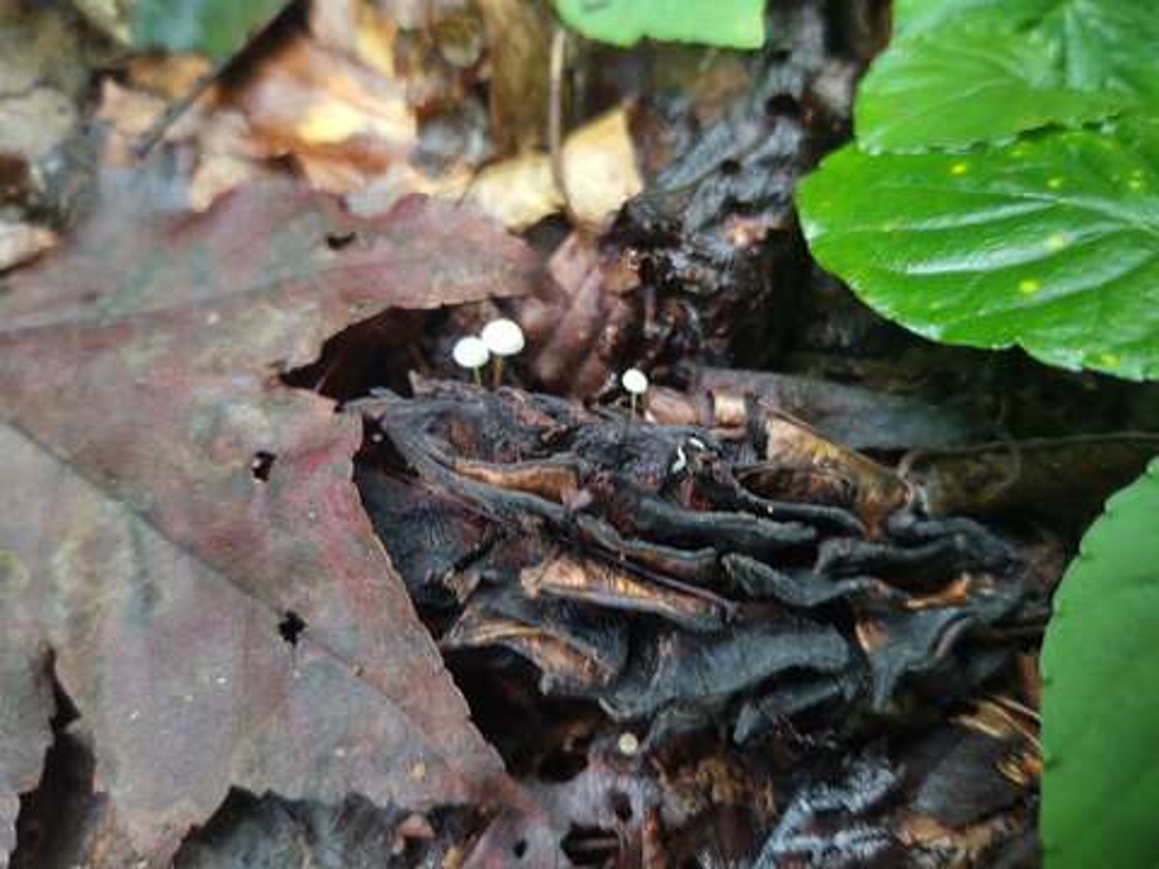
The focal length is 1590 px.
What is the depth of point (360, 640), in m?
0.171
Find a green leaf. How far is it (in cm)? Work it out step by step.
Location: (969, 90)
Edges: (858, 97), (1123, 97)
Span in the image = 1123 − 858 = 265 px
Physical span ≈ 3.3 cm
Depth = focal length × physical span ÷ span in the image = 1590 × 3.3 ÷ 265 = 19.8 cm
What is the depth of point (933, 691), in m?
0.178
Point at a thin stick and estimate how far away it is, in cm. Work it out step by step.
Location: (558, 119)
Edges: (556, 27), (575, 225)
Span in the image = √((575 − 556)² + (225 − 27)²) = 199 px
Physical span ≈ 2.9 cm
Depth = focal length × physical span ÷ span in the image = 1590 × 2.9 ÷ 199 = 23.2 cm
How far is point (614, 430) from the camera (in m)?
0.183
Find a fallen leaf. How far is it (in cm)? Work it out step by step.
Location: (580, 172)
Edges: (474, 201), (633, 155)
Span in the image = √((633 − 474)² + (201 − 155)²) = 166 px
Physical span ≈ 2.4 cm
Depth = focal length × physical span ÷ span in the image = 1590 × 2.4 ÷ 166 = 23.0 cm
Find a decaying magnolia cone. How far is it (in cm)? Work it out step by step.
Location: (682, 561)
Edges: (363, 483), (1020, 643)
Span in the image = √((1020 − 363)² + (643 − 483)²) = 676 px
Physical span ≈ 7.5 cm
Depth = focal length × physical span ÷ span in the image = 1590 × 7.5 ÷ 676 = 17.6 cm
